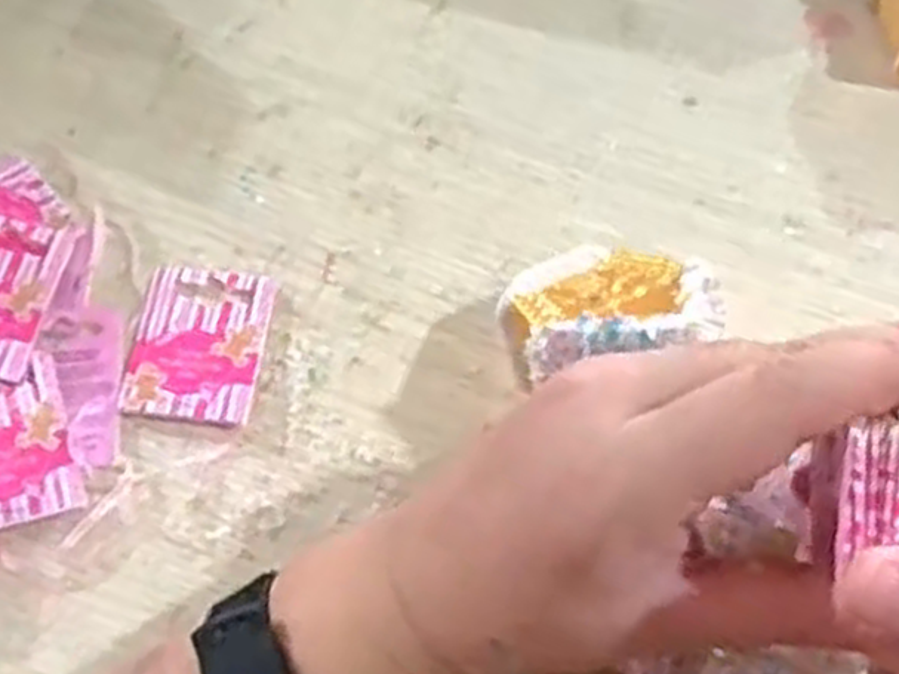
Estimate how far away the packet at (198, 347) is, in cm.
41.6
